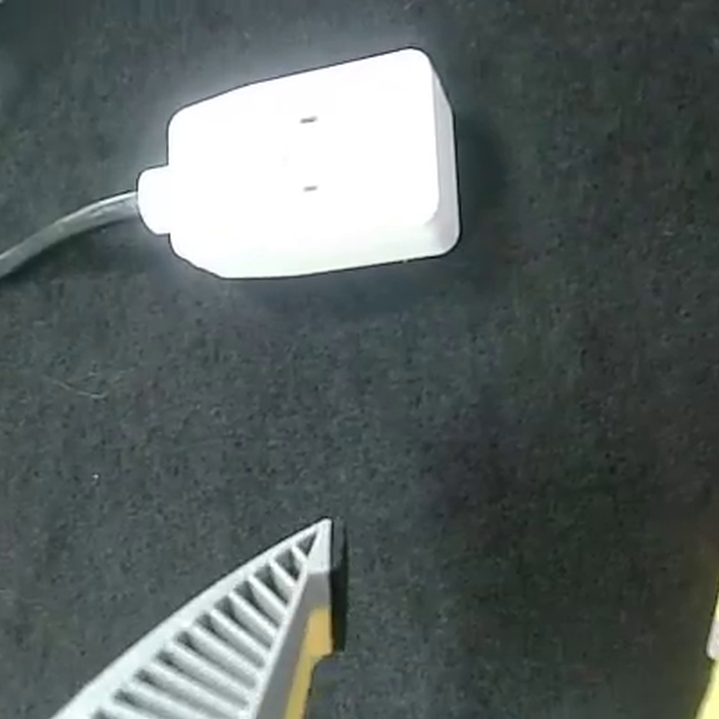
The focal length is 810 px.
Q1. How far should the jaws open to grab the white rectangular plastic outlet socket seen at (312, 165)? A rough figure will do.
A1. Approximately 3 cm.

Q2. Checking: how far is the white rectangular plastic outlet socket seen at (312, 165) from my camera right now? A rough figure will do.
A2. Approximately 12 cm.

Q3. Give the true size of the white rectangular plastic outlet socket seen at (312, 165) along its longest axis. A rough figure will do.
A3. Approximately 5 cm.

